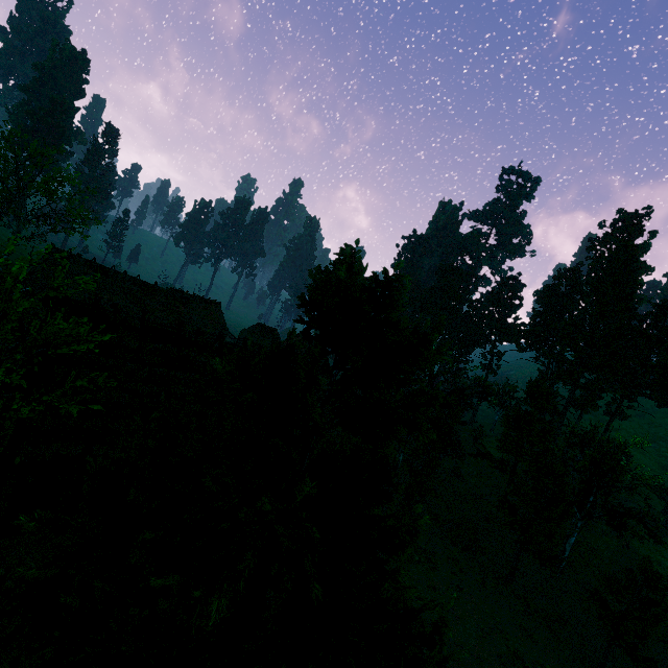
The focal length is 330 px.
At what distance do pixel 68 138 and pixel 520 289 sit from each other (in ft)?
326

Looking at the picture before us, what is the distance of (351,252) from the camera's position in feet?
16.1

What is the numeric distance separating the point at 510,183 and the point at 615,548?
77223 millimetres

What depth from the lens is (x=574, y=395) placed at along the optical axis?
166 ft

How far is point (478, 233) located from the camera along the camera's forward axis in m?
79.7

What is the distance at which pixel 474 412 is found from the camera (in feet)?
208

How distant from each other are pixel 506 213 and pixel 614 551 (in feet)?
236

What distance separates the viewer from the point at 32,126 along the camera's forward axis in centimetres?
6900

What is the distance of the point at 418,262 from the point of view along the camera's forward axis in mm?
77750

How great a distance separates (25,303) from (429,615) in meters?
20.7

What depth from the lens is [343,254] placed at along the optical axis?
183 inches

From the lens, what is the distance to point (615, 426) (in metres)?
63.7

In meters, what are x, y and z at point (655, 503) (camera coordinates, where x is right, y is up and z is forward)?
(38.14, -20.09, 39.56)

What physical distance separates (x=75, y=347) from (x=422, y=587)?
20.2 meters

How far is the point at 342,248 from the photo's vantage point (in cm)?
493

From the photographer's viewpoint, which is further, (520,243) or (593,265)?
(520,243)

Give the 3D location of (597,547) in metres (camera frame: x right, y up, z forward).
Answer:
(21.91, -17.74, 27.77)

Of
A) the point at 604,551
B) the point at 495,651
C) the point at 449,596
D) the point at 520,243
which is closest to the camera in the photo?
the point at 495,651

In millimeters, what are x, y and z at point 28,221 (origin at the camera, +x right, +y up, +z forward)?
(-30621, 11254, 33500)

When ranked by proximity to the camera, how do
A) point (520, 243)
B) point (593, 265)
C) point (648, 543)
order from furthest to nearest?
point (520, 243) → point (593, 265) → point (648, 543)

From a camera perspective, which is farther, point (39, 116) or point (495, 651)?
point (39, 116)

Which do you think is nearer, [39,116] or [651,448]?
[651,448]

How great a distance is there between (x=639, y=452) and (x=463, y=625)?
194 ft
